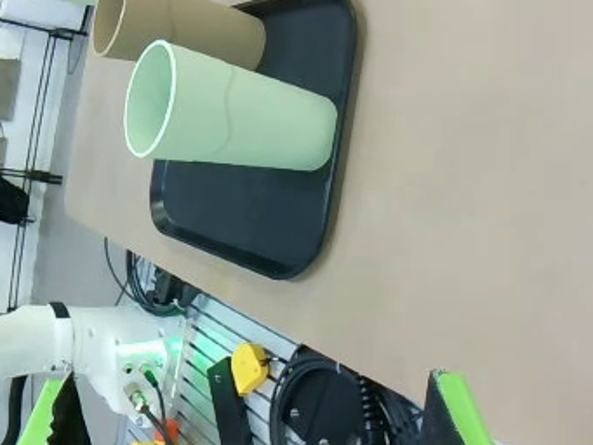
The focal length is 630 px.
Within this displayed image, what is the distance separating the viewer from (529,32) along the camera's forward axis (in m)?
0.377

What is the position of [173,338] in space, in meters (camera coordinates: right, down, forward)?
(-0.197, 0.187, 0.990)

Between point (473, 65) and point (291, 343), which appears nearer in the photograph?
point (473, 65)

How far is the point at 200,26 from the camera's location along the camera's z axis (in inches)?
22.13

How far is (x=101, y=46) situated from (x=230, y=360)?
476 millimetres

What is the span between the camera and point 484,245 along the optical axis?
1.301 feet

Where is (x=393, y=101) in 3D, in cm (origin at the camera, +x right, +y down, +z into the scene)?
(7.5, -9.2, 47.2)

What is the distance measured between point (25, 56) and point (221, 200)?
149.08 inches

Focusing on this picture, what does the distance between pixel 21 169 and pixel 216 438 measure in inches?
142.27

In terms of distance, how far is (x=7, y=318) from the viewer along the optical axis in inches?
34.34

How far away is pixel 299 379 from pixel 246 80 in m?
0.397

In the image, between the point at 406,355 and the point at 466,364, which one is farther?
the point at 406,355

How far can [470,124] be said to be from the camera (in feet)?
1.354

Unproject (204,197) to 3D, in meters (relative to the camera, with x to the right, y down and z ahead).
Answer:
(-0.101, -0.028, 0.686)

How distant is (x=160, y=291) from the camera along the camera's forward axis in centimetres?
100.2

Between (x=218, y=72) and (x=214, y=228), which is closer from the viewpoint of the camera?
(x=218, y=72)

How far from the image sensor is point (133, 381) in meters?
0.971

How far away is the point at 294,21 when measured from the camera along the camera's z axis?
0.580 metres

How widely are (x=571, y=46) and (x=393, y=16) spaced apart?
16.5cm

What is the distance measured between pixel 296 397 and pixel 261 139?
381 mm

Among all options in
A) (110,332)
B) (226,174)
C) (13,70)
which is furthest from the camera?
(13,70)

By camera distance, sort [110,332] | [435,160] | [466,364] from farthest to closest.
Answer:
[110,332] → [435,160] → [466,364]

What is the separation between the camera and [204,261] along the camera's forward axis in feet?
2.193
